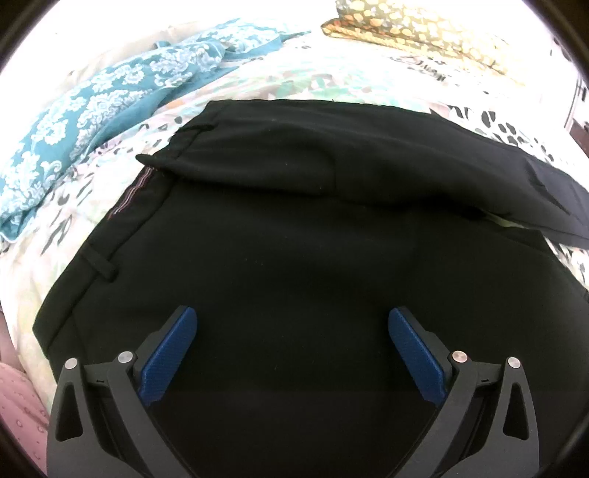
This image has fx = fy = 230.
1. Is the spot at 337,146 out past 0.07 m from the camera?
yes
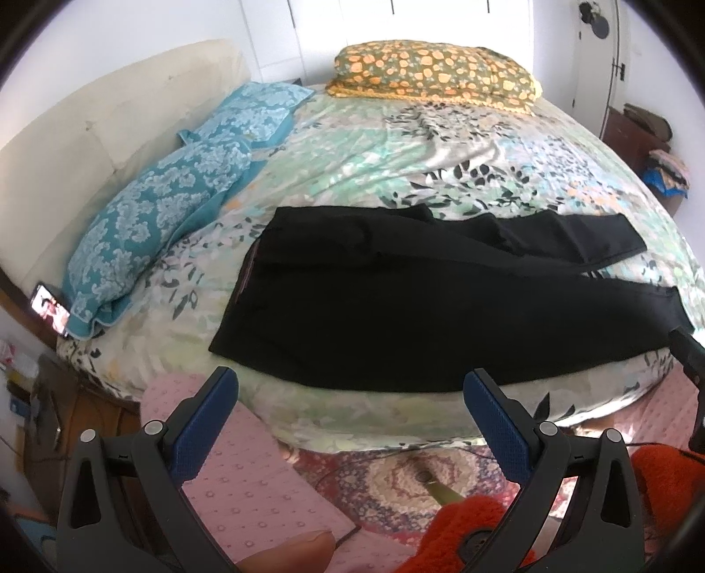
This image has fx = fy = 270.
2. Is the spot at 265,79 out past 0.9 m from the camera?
yes
